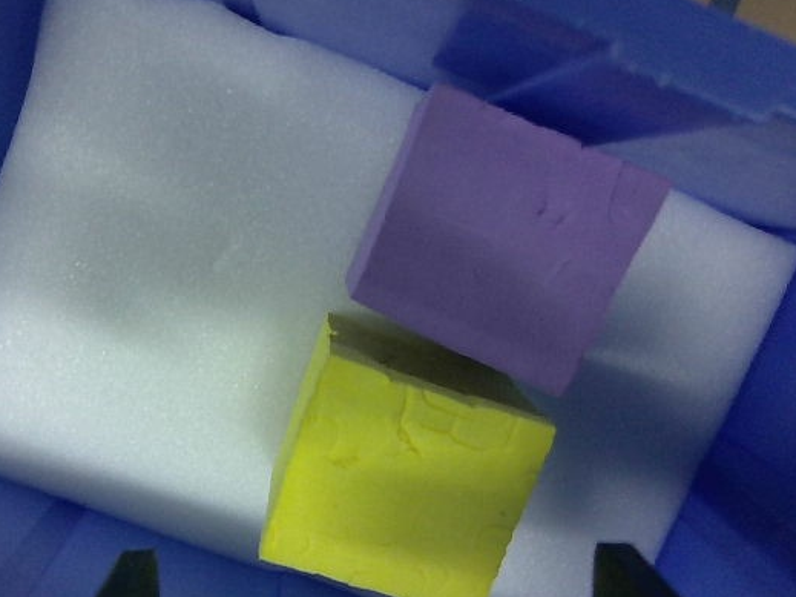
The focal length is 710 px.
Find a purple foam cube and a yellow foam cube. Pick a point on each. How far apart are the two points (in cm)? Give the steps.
Purple foam cube: pixel (497, 247), depth: about 16.9 cm
Yellow foam cube: pixel (408, 488), depth: about 18.2 cm
Gap across the image: about 6.4 cm
Depth gap = 18.2 - 16.9 = 1.3 cm
Total distance = sqrt(gap across the image^2 + depth gap^2) = sqrt(6.4^2 + 1.3^2) = 6.5 cm
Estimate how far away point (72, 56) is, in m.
0.220
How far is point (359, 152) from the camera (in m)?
0.223
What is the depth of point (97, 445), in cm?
24.1
